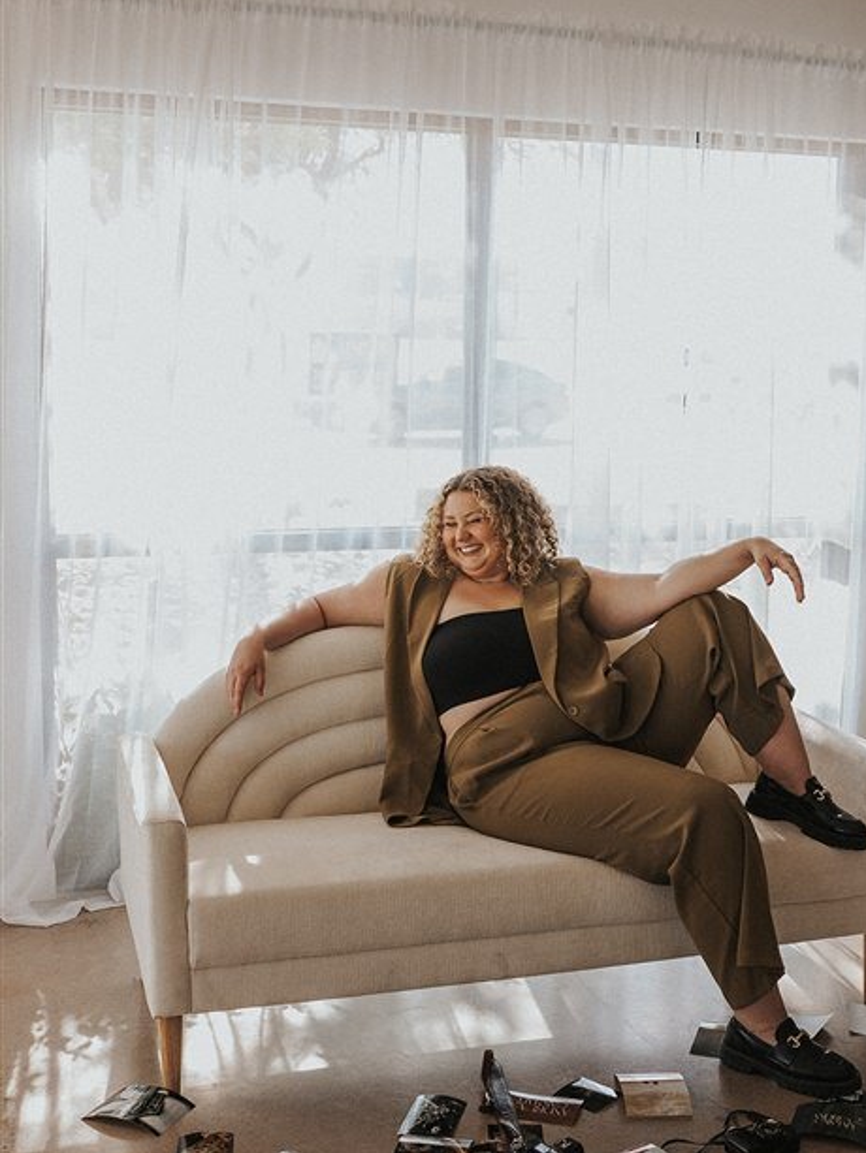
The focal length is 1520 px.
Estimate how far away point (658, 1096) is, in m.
3.15
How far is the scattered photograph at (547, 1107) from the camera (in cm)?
309.6
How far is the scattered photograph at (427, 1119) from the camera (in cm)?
305.1
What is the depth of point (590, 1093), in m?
3.17
